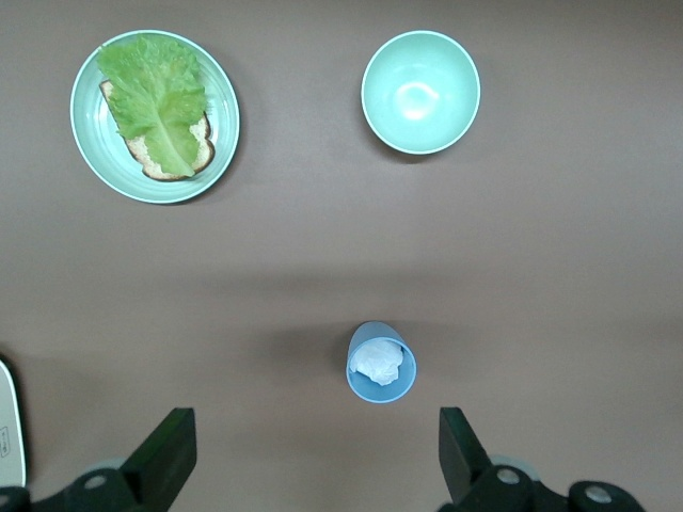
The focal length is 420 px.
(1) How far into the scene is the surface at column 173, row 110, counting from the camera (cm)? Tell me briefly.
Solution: The camera is 48.8cm from the surface at column 173, row 110.
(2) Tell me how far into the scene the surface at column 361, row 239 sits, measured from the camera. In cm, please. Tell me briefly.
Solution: Roughly 54.9cm from the viewpoint.
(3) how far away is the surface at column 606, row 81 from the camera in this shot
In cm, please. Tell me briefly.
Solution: It's roughly 52.6cm from the lens.
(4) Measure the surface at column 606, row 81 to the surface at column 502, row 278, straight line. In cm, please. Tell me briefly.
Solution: Close to 28.5cm.
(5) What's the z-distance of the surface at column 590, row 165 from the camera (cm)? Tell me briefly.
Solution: Looks like 54.1cm.
